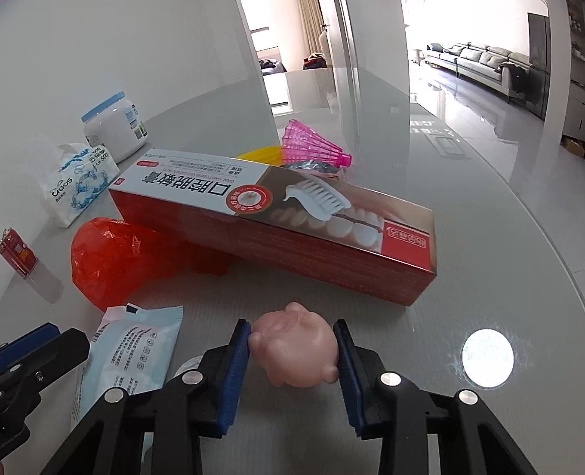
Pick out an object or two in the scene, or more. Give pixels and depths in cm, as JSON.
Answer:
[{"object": "pink pig toy", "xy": [296, 351], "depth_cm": 9.0}, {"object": "red box", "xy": [289, 233], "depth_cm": 12.8}]

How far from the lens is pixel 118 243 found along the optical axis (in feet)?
0.485

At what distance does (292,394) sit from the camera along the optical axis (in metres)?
0.118

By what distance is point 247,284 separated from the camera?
0.177 m

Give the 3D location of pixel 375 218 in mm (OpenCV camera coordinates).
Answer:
(43, -11, 134)

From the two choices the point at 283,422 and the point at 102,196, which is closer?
the point at 283,422

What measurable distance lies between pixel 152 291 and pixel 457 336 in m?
0.219

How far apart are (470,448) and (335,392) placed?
8.4 cm

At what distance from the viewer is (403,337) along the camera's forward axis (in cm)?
12.9

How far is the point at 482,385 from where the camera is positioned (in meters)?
0.096

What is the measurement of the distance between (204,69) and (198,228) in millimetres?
2060

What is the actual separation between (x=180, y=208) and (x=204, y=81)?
2028 millimetres

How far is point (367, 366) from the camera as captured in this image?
0.081 metres

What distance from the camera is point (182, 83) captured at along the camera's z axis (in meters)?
1.523

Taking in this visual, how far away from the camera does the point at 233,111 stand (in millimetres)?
543

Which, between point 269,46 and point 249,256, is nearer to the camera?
point 249,256

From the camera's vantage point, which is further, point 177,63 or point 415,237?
point 177,63

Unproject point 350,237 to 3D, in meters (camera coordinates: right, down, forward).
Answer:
(0.028, 0.000, 0.125)
